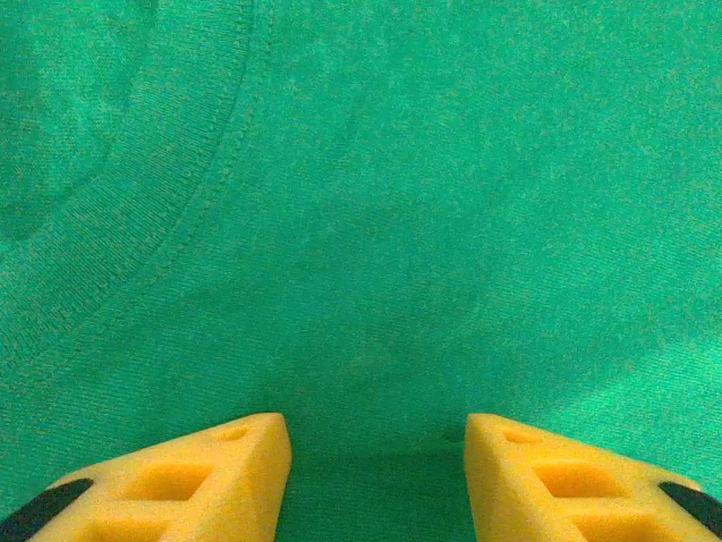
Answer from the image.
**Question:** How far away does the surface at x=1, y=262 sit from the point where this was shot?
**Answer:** about 8.9 cm

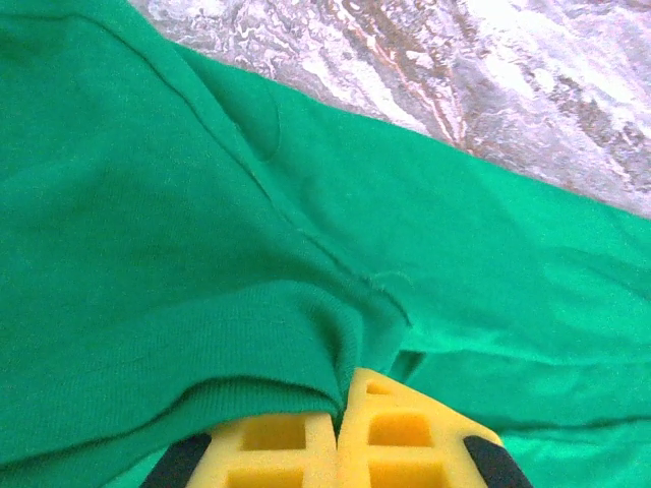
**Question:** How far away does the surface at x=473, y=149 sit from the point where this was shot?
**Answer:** about 21.1 cm

